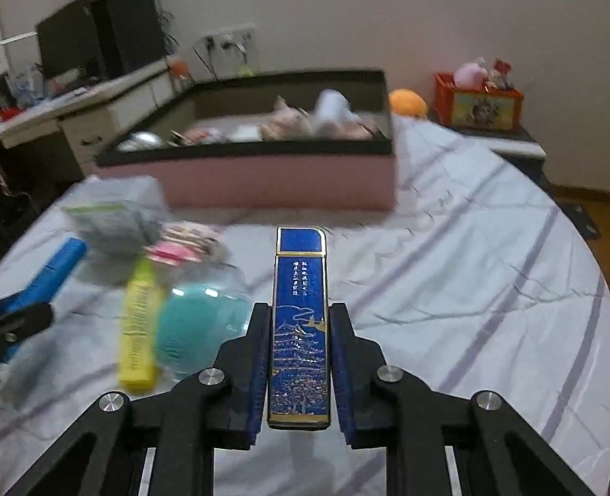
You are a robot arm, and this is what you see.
How far is the round bed near column 491, row 265 from me, looking through this camera?
~185 mm
How far is pixel column 178, row 57 from me, looking through this camera?
~1189 mm
How far is pixel column 273, row 110 from me, looking through this camera?
~418 mm
How far is the red toy box near column 478, row 107 from me, looking through this camera?
~980 mm
How far is pixel column 45, row 431 from me, looking through this camera?
~122 mm
